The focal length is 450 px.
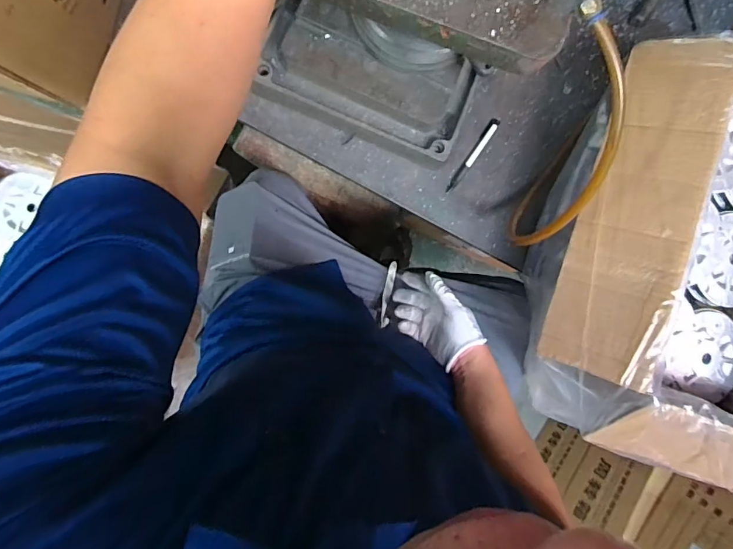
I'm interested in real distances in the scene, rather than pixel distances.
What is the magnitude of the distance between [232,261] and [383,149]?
0.274m

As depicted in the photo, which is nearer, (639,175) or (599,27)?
(599,27)

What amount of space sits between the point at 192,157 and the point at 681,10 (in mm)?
853

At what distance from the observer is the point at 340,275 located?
2.154 ft

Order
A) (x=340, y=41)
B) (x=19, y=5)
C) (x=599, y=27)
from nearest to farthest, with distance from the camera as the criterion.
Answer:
(x=599, y=27) < (x=19, y=5) < (x=340, y=41)

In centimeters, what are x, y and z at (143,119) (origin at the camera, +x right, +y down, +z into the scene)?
(-13.0, -9.2, 26.5)

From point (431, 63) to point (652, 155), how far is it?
300mm

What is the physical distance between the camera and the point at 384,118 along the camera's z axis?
25.03 inches

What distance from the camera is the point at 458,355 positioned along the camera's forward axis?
1.963ft

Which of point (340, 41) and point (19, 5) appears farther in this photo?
point (340, 41)

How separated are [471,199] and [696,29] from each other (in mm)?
491

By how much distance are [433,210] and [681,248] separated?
0.321m

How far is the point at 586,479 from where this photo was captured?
114.0cm

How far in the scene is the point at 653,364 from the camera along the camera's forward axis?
1.630 ft

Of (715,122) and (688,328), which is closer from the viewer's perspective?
(715,122)

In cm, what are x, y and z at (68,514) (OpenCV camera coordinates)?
(-10.7, 8.5, 17.6)

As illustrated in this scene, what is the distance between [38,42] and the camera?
522 mm

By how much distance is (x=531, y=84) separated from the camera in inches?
27.58

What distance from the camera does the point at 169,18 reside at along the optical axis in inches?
10.47

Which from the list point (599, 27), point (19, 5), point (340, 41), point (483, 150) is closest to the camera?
point (599, 27)

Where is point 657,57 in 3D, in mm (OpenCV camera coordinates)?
(372, -278, 546)

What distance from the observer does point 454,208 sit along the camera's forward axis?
2.249 feet

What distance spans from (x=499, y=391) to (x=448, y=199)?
11.29 inches
